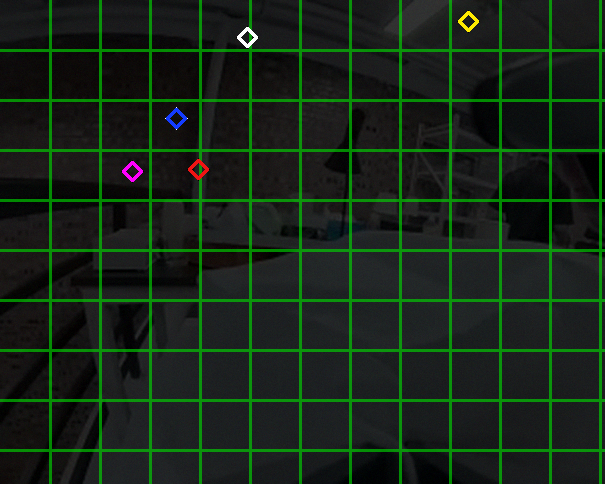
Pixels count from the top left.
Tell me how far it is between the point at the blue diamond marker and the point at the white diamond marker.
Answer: 0.98 m
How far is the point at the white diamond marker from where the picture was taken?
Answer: 2.75 m
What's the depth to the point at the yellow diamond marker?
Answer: 2.14 m
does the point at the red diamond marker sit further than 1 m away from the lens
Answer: yes
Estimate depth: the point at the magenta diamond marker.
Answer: 2.74 m
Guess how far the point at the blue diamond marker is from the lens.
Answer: 2.77 m
